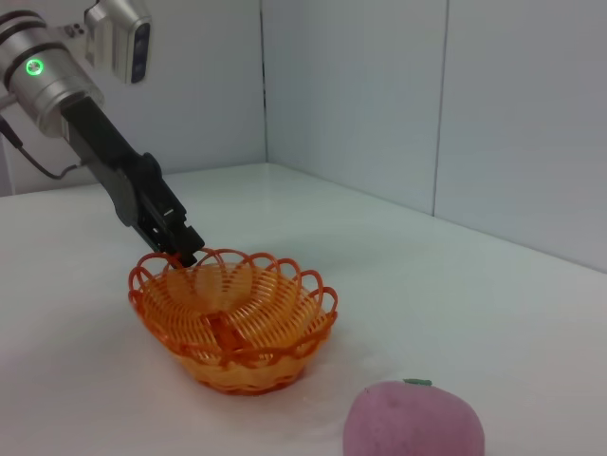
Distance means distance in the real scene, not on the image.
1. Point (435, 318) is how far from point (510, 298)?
Approximately 76 millimeters.
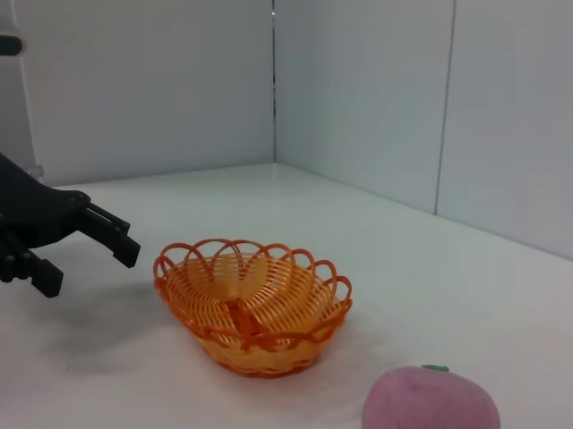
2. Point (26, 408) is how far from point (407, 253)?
Approximately 361 millimeters.
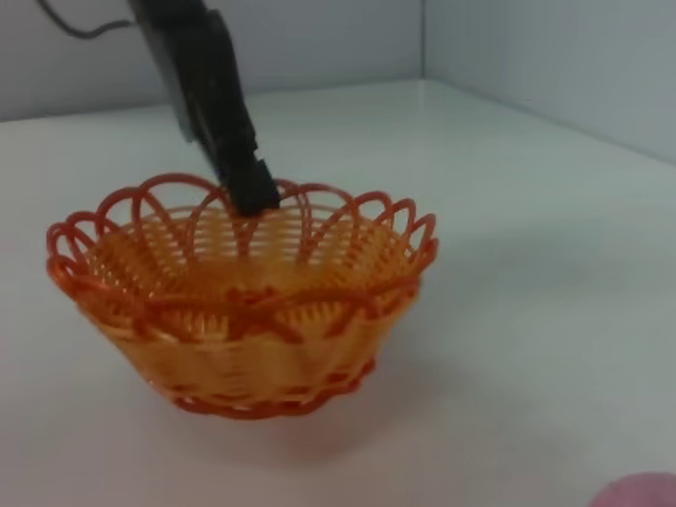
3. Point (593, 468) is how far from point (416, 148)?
Approximately 424 millimeters.
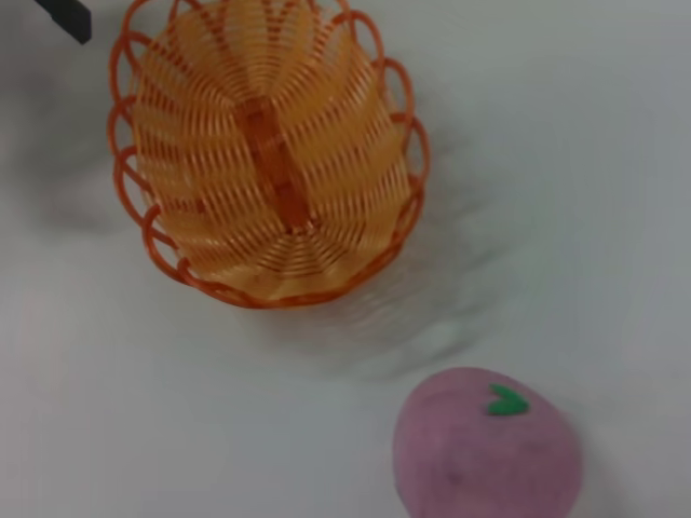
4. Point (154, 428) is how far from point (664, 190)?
Approximately 238 millimeters.
